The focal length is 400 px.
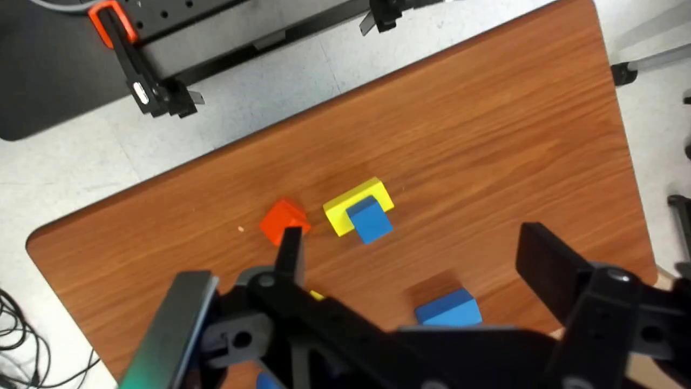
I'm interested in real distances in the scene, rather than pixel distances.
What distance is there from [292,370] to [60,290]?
40.4 centimetres

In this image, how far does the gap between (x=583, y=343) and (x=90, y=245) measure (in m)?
0.43

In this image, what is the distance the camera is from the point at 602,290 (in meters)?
0.11

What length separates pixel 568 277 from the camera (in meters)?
0.13

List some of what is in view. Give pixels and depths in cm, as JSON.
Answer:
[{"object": "blue block", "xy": [452, 311], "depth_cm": 42.1}]

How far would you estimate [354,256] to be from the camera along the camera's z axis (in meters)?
0.42

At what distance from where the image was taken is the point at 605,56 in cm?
40.0

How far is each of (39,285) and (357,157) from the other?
1271 mm

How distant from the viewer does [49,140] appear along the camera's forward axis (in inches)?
43.47

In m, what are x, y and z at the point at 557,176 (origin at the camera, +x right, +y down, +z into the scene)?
(0.225, -0.021, 0.424)

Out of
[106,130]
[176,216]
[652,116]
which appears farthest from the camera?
[652,116]

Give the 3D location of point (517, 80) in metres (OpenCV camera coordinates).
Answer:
(0.170, -0.115, 0.395)

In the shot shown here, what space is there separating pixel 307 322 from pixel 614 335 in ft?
0.22

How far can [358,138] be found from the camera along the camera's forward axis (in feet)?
1.28

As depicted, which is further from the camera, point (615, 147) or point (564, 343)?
point (615, 147)

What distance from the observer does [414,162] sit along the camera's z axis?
1.318ft

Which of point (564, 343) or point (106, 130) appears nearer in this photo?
point (564, 343)

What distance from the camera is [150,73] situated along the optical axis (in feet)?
1.30
